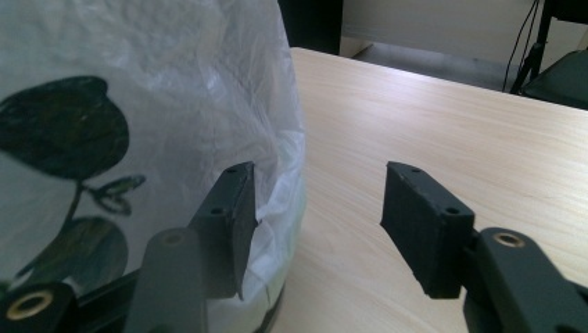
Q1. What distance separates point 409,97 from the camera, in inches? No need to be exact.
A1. About 18 in.

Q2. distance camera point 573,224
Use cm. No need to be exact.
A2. About 27 cm.

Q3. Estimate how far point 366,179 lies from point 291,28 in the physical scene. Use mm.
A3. About 1151 mm.

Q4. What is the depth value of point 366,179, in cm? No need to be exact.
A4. About 34 cm.

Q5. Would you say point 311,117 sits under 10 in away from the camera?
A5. No.

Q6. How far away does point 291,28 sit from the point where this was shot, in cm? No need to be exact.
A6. About 131 cm.

